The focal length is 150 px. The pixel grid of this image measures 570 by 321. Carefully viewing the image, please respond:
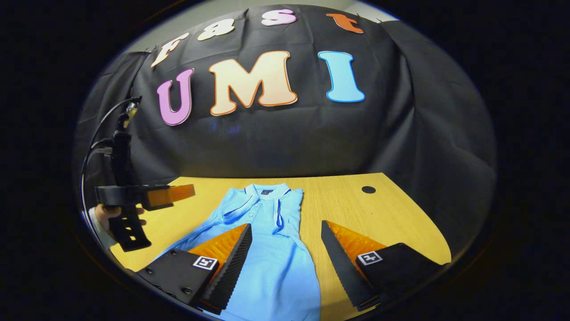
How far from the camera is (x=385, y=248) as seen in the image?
63 millimetres

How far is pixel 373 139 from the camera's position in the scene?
54.1 cm

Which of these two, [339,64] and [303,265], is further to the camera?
[339,64]

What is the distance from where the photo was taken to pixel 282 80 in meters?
0.462

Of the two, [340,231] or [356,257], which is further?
[340,231]

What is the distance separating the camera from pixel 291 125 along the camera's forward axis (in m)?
0.524

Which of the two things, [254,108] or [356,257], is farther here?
[254,108]

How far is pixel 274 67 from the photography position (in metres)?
0.443

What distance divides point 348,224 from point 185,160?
0.729m

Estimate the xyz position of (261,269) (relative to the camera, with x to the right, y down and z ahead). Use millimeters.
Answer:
(-47, 237, 204)

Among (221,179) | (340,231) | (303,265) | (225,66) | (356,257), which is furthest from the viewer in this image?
(221,179)

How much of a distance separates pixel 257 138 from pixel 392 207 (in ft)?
1.827

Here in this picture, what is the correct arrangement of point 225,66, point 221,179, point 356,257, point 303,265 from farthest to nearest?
point 221,179 > point 225,66 > point 303,265 > point 356,257

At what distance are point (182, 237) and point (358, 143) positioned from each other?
29.17 inches

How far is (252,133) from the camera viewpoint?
1.756 ft

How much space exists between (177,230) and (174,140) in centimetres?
46.0

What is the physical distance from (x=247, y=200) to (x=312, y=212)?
0.212 meters

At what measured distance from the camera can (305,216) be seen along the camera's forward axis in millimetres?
361

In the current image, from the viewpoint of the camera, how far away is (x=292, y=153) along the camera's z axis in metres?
0.570

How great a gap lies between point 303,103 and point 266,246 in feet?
1.749

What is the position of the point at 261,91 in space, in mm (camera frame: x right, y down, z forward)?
(-91, -312, 472)

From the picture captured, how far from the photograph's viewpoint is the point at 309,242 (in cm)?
27.2

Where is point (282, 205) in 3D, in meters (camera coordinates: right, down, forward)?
(-0.007, 0.138, 0.399)
